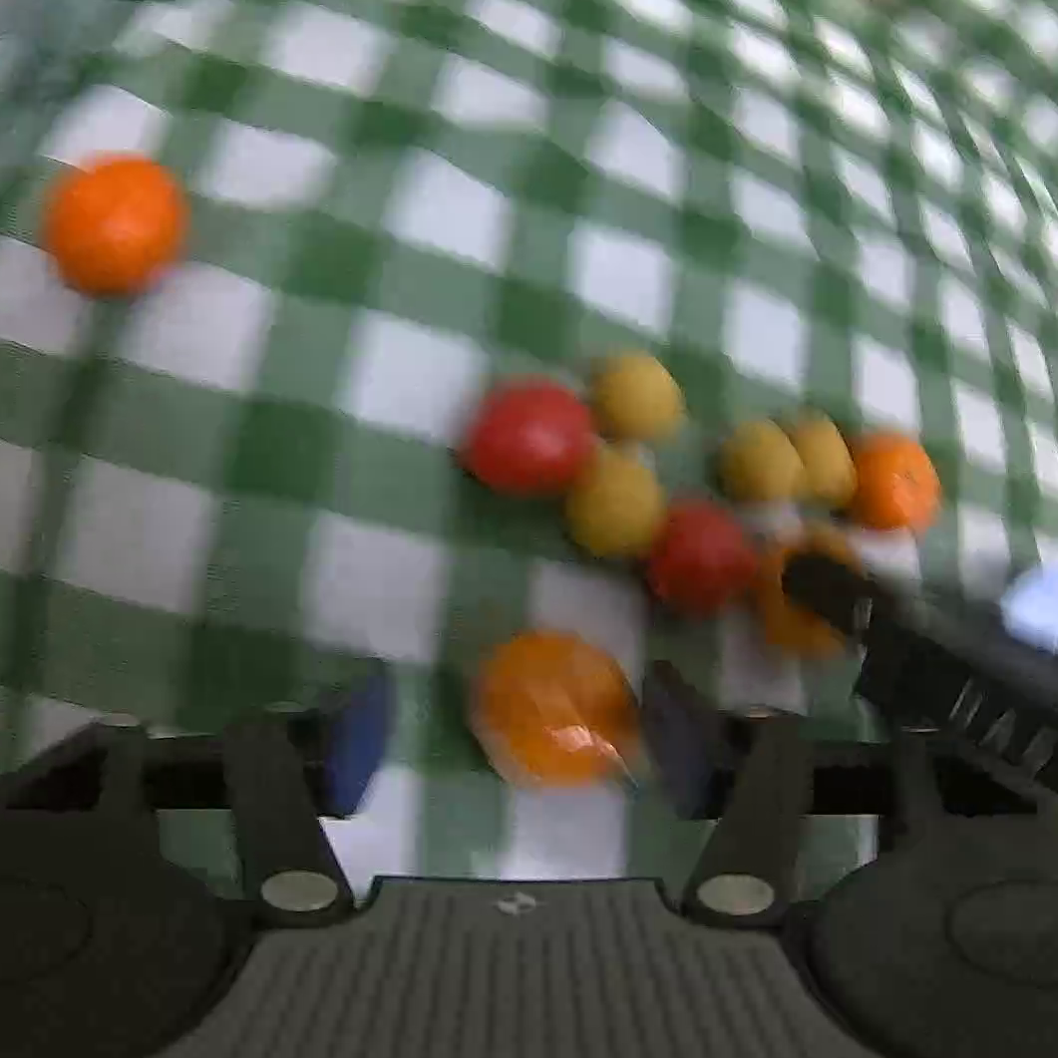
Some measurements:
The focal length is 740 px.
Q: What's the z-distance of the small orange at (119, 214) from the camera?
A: 155 millimeters.
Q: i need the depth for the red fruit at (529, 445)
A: 185 millimeters.
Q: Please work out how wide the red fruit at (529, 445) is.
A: 30 millimeters.
